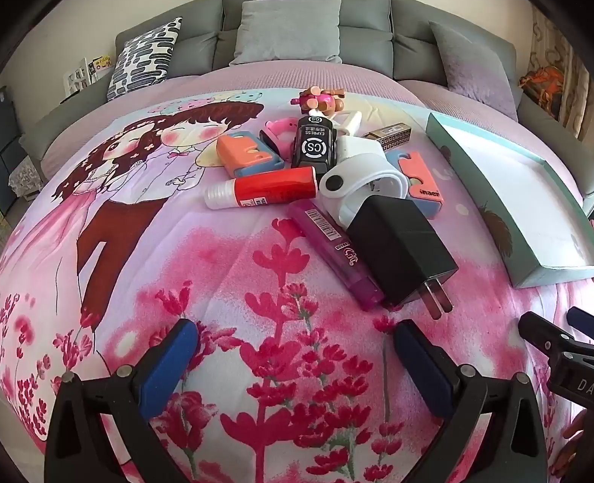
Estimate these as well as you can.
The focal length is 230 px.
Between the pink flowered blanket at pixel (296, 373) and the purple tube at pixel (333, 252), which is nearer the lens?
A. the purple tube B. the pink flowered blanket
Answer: B. the pink flowered blanket
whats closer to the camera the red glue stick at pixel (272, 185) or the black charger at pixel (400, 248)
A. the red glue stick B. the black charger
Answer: B. the black charger
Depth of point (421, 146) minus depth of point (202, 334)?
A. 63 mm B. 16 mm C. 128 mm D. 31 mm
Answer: C. 128 mm
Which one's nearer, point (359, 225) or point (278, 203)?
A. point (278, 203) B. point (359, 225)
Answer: B. point (359, 225)
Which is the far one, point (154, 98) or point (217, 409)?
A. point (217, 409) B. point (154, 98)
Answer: B. point (154, 98)
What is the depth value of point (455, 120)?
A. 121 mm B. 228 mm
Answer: B. 228 mm
